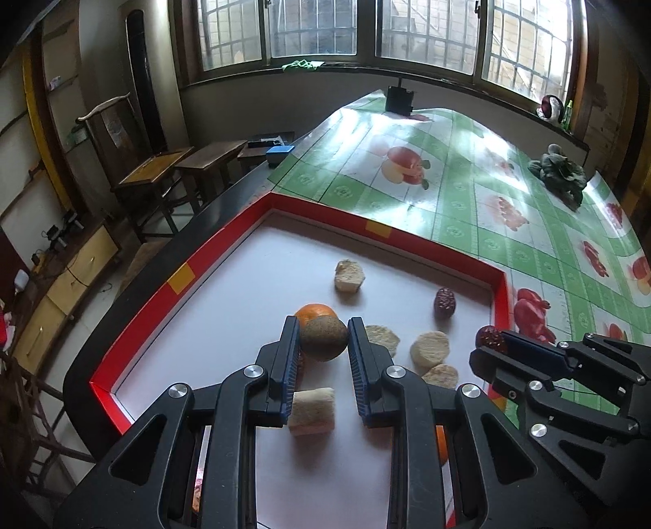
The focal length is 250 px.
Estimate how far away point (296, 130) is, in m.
1.384
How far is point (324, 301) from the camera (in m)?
0.203
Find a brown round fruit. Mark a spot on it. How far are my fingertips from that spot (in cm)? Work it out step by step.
Where the fingertips would meet: pixel (322, 331), depth ≈ 13.1 cm
Brown round fruit: pixel (324, 335), depth ≈ 11.0 cm
Forward = object depth - fingertip depth = 11.0 - 13.1 = -2.1 cm
Right of the fingertips ≈ 0.1 cm
Down from the fingertips ≈ -0.4 cm
Straight-line distance = √(forward² + right² + down²) = √((-2.1)² + 0.1² + (-0.4)²) = 2.1 cm
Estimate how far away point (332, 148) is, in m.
0.353
